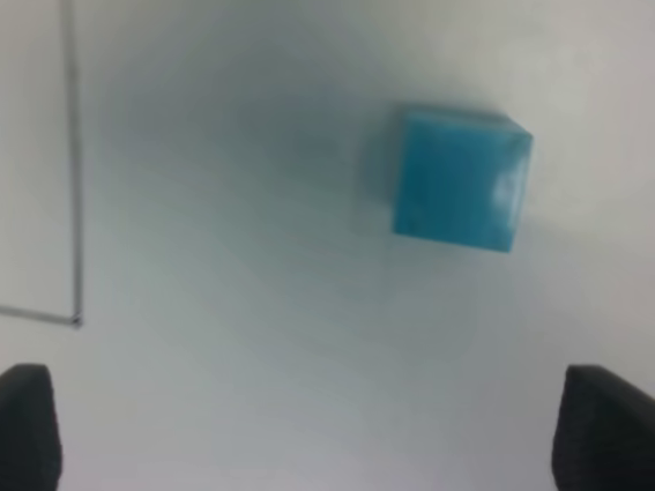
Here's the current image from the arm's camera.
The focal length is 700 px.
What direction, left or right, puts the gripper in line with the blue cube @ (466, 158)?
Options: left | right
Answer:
right
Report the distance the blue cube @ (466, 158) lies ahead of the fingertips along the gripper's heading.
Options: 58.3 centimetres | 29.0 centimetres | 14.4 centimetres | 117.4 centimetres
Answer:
14.4 centimetres
